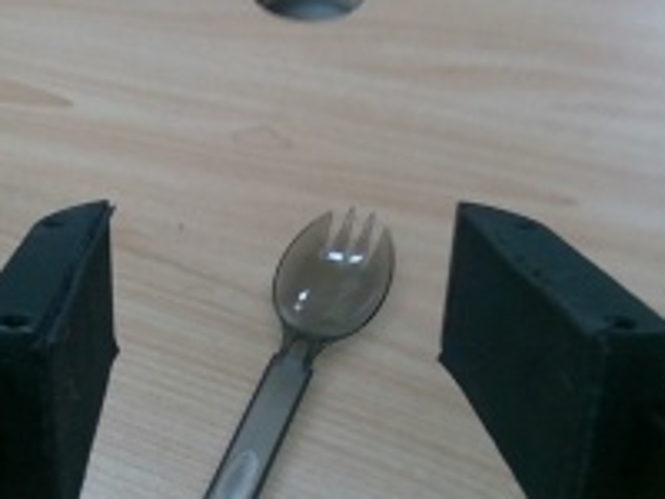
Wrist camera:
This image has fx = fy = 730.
**what is the distance from camera to the spot at pixel (480, 18) minus the distance to the spork seen at (330, 274)
Tell me briefly.**
About 10.7 cm further away.

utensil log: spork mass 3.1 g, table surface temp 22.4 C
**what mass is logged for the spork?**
3.1 g

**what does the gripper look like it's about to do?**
It looks like it's lining up to pick up the spork between its jaws.

**Can you tell me whether the spot at pixel (380, 207) or the spot at pixel (626, 74) is closer to the camera? Answer in a sentence.**
The spot at pixel (380, 207) is in front.

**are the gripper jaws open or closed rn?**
Open

**Compute the depth of the spot at pixel (450, 54) in camera coordinates. Answer in a sentence.**
The depth is 29.4 cm.

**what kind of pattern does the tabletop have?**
It has a light wood grain pattern with streaks running across it.

